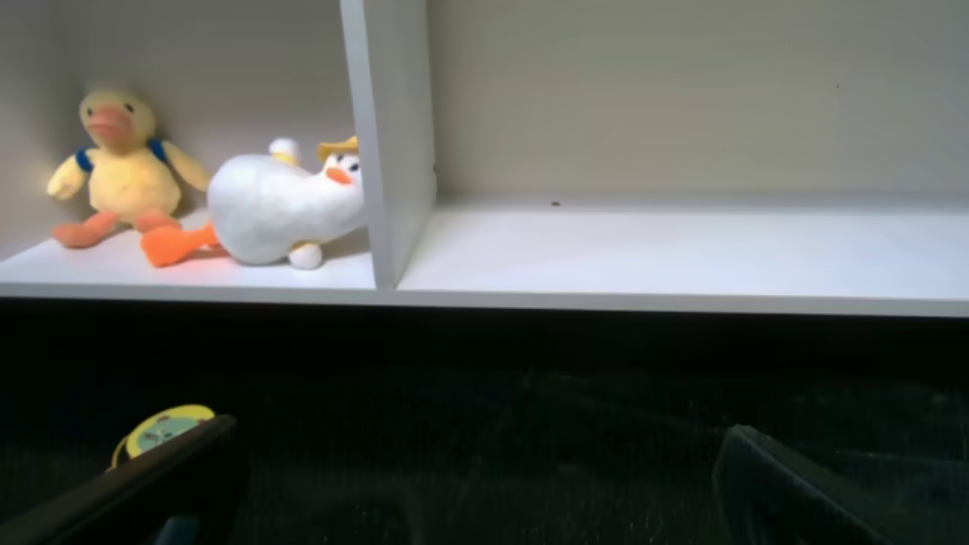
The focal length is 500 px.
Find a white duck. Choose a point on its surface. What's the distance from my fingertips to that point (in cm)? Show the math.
Where the fingertips would meet: pixel (483, 429), depth ≈ 9.9 cm
White duck: pixel (283, 209), depth ≈ 33.4 cm
Ahead = object depth - fingertip depth = 33.4 - 9.9 = 23.5 cm
Right of the fingertips ≈ -13.4 cm
Down from the fingertips ≈ -7.6 cm
Total distance = √(ahead² + right² + down²) = √(23.5² + (-13.4)² + (-7.6)²) = 28.1 cm
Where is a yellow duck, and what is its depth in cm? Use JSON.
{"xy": [129, 164], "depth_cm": 40.1}
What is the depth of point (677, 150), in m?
0.452
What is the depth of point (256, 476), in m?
0.300
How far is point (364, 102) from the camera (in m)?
0.269
